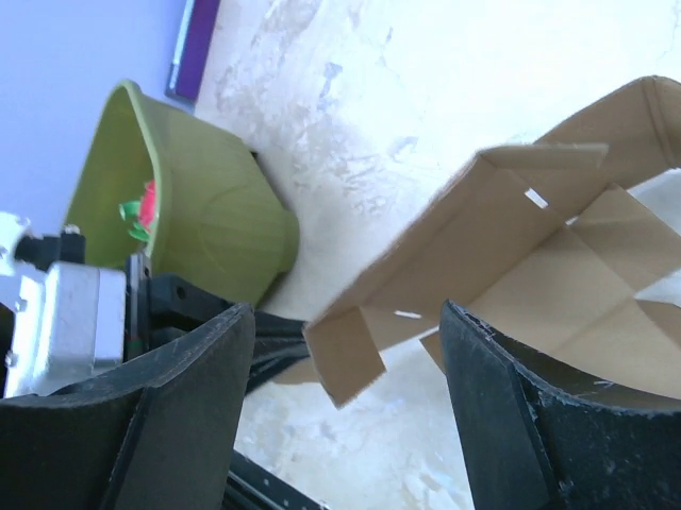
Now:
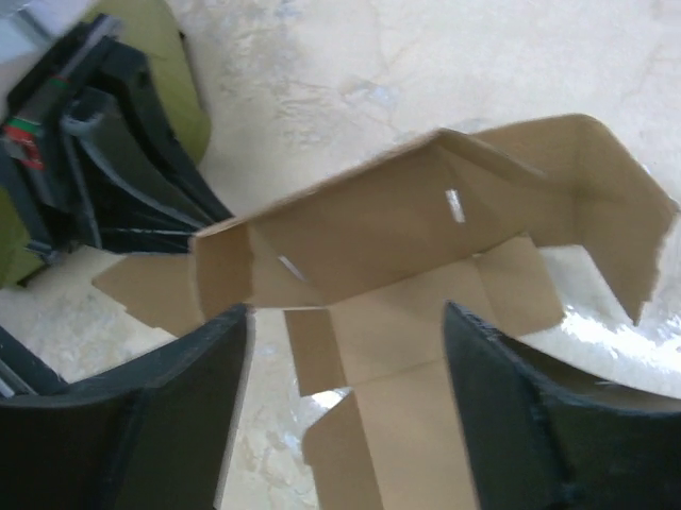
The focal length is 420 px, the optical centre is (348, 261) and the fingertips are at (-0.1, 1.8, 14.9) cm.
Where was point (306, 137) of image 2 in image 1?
[374, 203]
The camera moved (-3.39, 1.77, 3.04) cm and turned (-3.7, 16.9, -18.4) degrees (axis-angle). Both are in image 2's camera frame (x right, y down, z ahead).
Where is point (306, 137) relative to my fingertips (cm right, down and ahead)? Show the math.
In image 1: (374, 203)
Lens distortion: small
With the camera's turn undone = (374, 203) rotated by (3.7, -16.9, 18.4) degrees = (272, 165)
Shift in x = 272 - 306 = -34 px
Pixels from centre = 272 - 348 = -76 px
Depth = (focal length · move right - pixels from centre · move ahead) / shift = (420 · (-3.39) - (-76) · 3.04) / (-34) = (-1423.8 - (-231.04)) / (-34) = -1192.76 / (-34) = 35.1 cm
Right of the camera = (x - centre x) · depth / focal length = (306 - 348) · 35.1 / 420 = -3.5 cm
Down from the camera = (y - centre y) · depth / focal length = (137 - 261) · 35.1 / 420 = -10.4 cm
Offset = (right, down, depth) - fingertips = (-3.5, -10.4, 35.1) - (-0.1, 1.8, 14.9) = (-3.4, -12.2, 20.2) cm
Between the fingers? no
